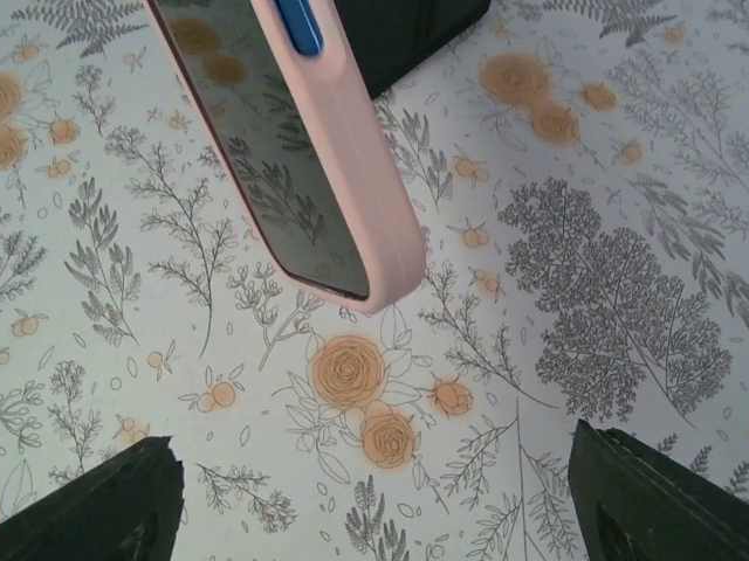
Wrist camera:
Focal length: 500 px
| the pink phone case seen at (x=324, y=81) height off gripper centerline, wrist view (m; use signs: + is down) | -0.067 |
| forward gap from the fingertips along the tool axis to the pink phone case (m) | 0.006 |
